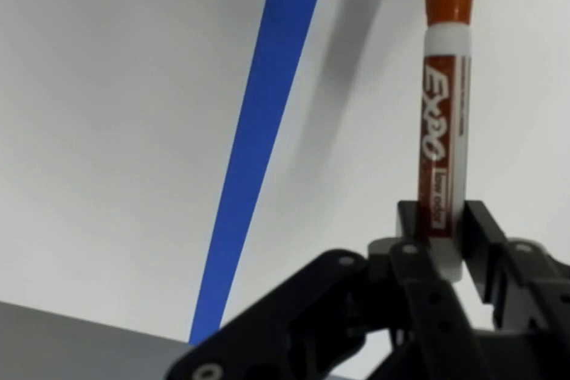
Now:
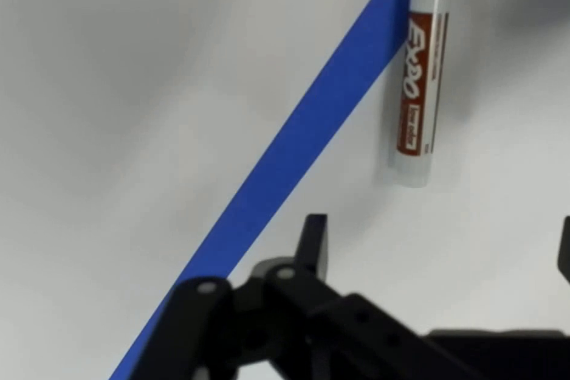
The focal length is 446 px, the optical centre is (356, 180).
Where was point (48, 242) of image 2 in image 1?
[108, 192]
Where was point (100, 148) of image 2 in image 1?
[112, 105]
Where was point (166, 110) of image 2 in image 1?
[150, 59]
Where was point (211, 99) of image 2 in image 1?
[182, 39]
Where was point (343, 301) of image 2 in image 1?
on the gripper
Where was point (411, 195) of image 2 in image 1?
[394, 86]
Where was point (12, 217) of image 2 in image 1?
[73, 177]
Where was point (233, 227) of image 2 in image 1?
[244, 151]
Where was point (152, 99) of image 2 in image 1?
[135, 52]
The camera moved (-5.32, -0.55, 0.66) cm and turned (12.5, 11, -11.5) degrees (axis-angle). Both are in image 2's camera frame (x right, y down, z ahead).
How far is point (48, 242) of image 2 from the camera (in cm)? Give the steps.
In image 1: (108, 192)
Lens distortion: small
Corrected for the turn = (108, 192) rotated by (-12.5, -11, 11.5) degrees = (-33, 232)
Disparity in x = -33 − 48 = -81 px
Pixels from centre = -33 − 356 = -389 px
Depth = (focal length × move right − pixels from centre × move ahead) ÷ disparity = (446 × (-5.32) − (-389) × 0.66) ÷ (-81) = (-2372.72 − (-256.74)) ÷ (-81) = -2115.98 ÷ (-81) = 26.1 cm
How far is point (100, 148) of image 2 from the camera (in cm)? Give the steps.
In image 1: (112, 105)
Lens distortion: small
Corrected for the turn = (112, 105) rotated by (-12.5, -11, 11.5) degrees = (8, 138)
Disparity in x = 8 − 100 = -92 px
Pixels from centre = 8 − 356 = -348 px
Depth = (focal length × move right − pixels from centre × move ahead) ÷ disparity = (446 × (-5.32) − (-348) × 0.66) ÷ (-92) = (-2372.72 − (-229.68)) ÷ (-92) = -2143.04 ÷ (-92) = 23.3 cm
